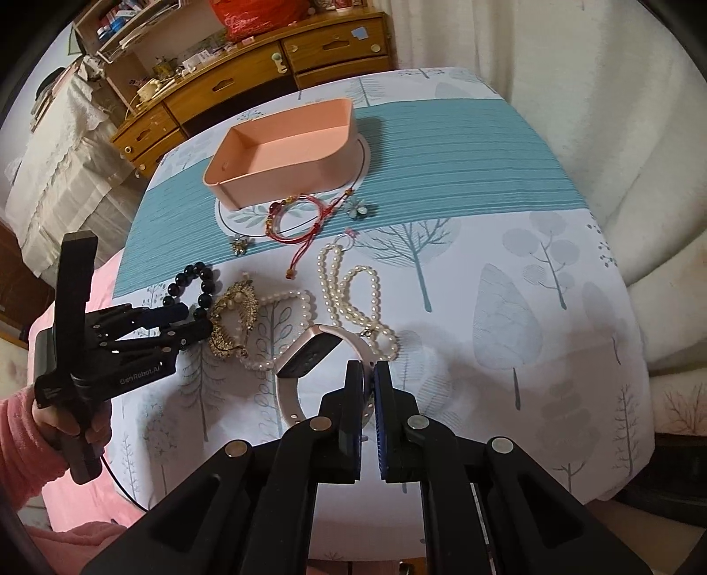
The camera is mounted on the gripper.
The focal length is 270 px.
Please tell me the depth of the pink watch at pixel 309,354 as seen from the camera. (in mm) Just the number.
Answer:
146
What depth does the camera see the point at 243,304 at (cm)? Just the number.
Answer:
24.2
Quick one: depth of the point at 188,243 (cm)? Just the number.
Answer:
29.2
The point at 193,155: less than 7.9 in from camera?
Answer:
Nope.
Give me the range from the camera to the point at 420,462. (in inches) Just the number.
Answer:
2.6
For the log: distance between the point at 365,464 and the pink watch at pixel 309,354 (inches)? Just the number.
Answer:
4.1
